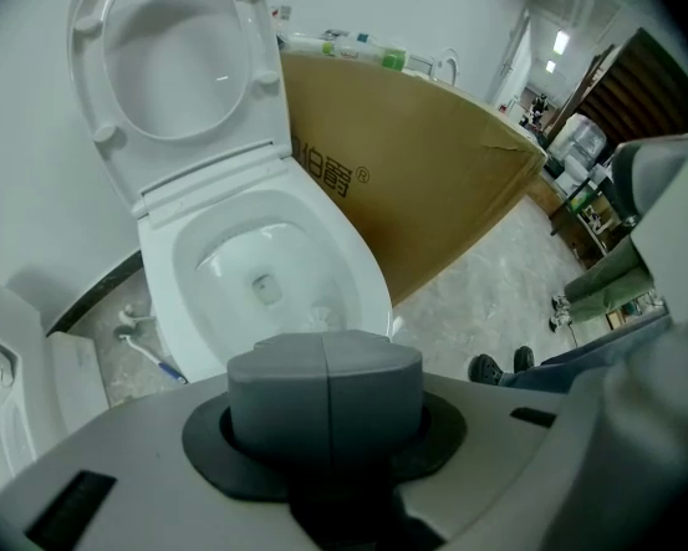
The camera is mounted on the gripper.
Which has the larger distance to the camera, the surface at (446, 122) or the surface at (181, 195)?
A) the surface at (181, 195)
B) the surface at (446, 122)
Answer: A) the surface at (181, 195)
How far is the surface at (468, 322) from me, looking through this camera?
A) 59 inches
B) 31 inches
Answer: B) 31 inches
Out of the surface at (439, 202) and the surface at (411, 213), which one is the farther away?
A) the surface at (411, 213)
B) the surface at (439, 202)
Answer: A) the surface at (411, 213)
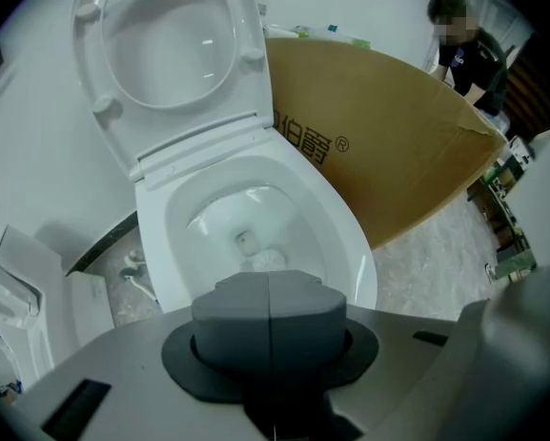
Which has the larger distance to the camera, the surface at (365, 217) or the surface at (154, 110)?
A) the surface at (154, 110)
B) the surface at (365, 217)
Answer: B) the surface at (365, 217)
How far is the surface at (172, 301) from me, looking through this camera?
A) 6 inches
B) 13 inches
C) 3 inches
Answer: A) 6 inches
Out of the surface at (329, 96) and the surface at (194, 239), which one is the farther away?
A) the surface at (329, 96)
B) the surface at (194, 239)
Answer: B) the surface at (194, 239)
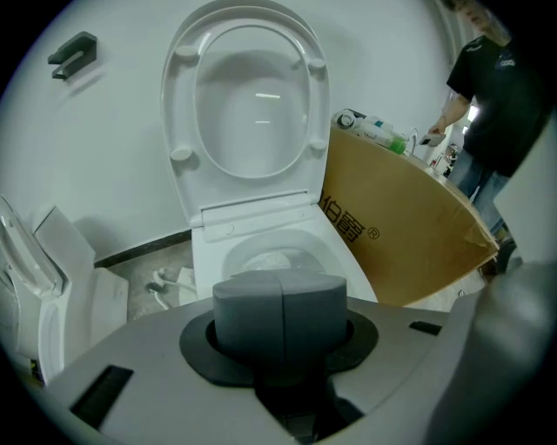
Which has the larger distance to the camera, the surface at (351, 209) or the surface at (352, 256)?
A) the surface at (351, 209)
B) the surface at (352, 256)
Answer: A) the surface at (351, 209)
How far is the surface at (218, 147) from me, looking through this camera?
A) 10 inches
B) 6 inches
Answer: A) 10 inches
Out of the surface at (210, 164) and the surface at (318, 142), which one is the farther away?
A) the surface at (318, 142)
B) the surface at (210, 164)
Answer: A) the surface at (318, 142)
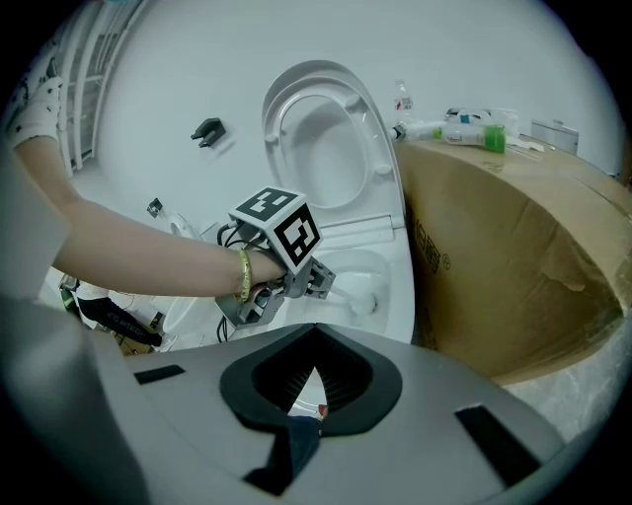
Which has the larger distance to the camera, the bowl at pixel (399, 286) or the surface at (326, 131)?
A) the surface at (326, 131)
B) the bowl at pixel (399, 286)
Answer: A) the surface at (326, 131)
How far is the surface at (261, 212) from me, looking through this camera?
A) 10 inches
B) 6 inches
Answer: B) 6 inches
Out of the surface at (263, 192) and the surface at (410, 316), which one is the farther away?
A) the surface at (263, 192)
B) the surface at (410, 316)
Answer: B) the surface at (410, 316)
